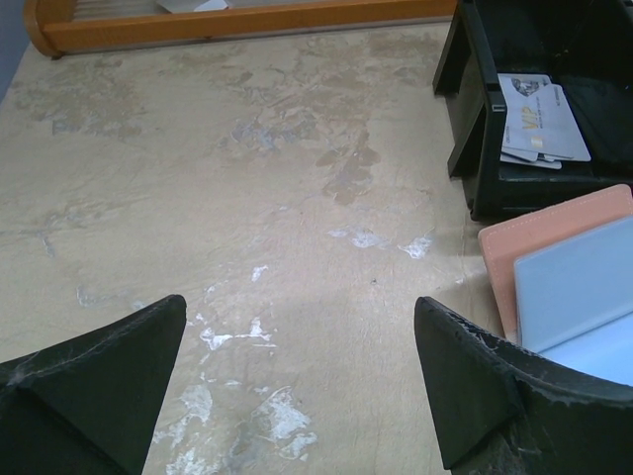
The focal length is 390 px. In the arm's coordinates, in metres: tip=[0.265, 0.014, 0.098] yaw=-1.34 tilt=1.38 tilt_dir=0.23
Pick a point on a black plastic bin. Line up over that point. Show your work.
Black plastic bin: pixel (577, 42)
Going straight down, the gripper lands at: (308, 362)
Offset right in the image ≈ 0.215 m
Offset up in the image ≈ 0.239 m
Image right, in the arm's axes = (cos(yaw), sin(yaw)) = (cos(-1.34), sin(-1.34)) = (0.229, -0.973)
Image up, in the arm's axes = (-sin(yaw), cos(yaw)) = (0.973, 0.229)
Move = offset right · image right + offset up · image up = 0.215 · (0.229, -0.973) + 0.239 · (0.973, 0.229) = (0.282, -0.154) m
Goal = tip + move = (0.265, 0.014) + (0.282, -0.154) = (0.547, -0.140) m
Distance to move = √(0.282² + (-0.154)²) = 0.321 m
Lined up before moving (within 0.02 m)? 0.321 ≥ 0.02, so no
